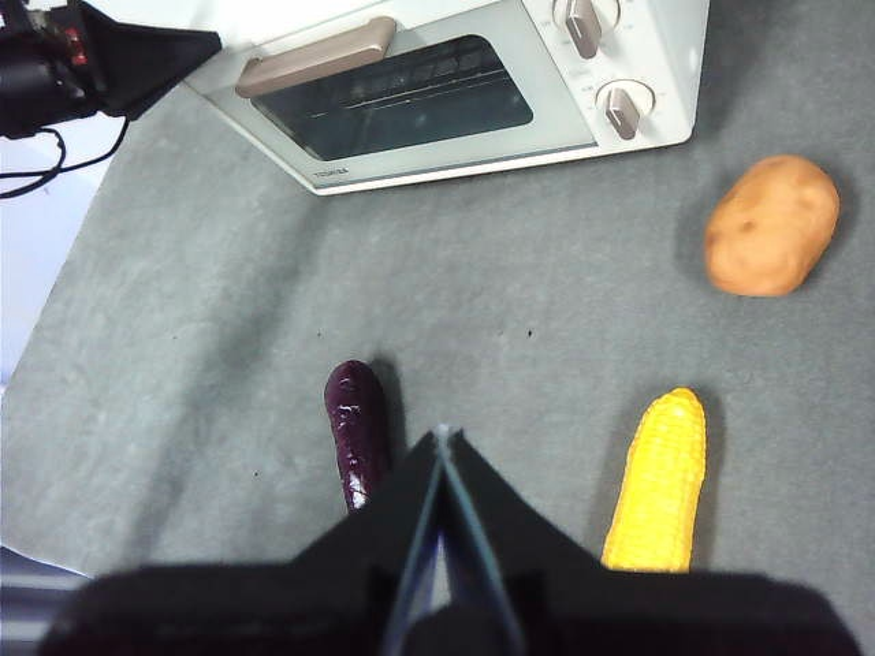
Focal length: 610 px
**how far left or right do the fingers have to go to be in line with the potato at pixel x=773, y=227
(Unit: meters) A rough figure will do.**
0.18 metres right.

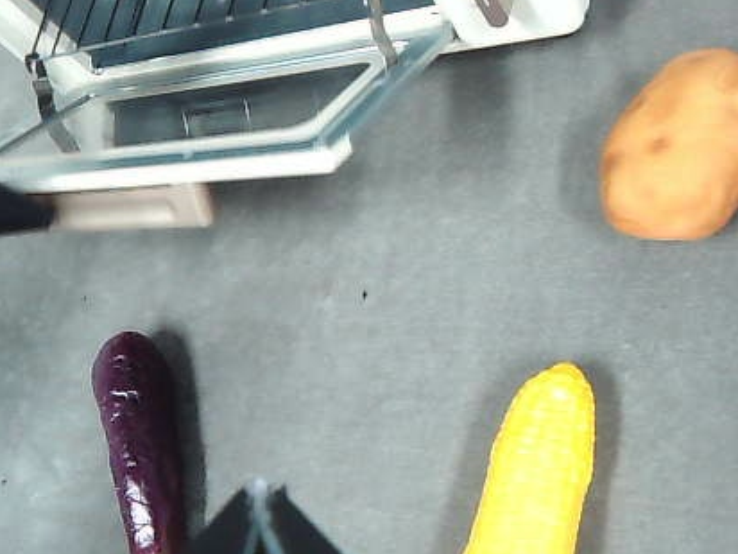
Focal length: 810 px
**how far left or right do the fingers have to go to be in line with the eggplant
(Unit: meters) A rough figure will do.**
0.07 metres left.

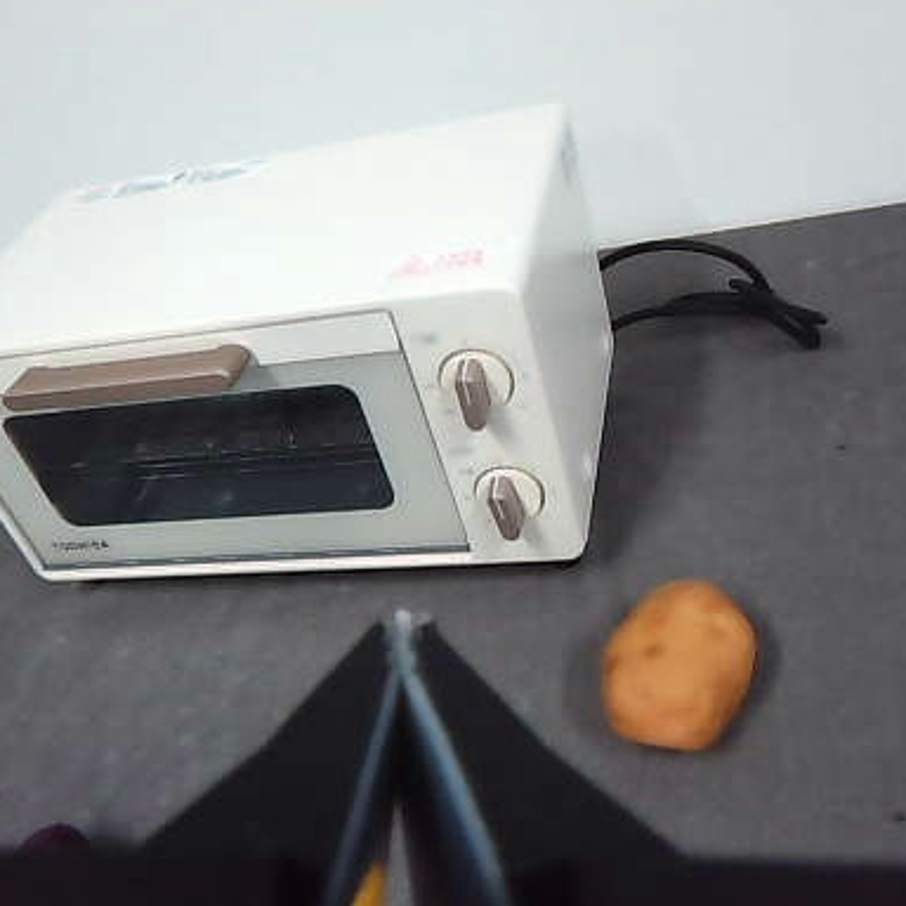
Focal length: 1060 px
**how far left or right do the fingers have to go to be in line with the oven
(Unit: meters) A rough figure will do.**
0.07 metres left.

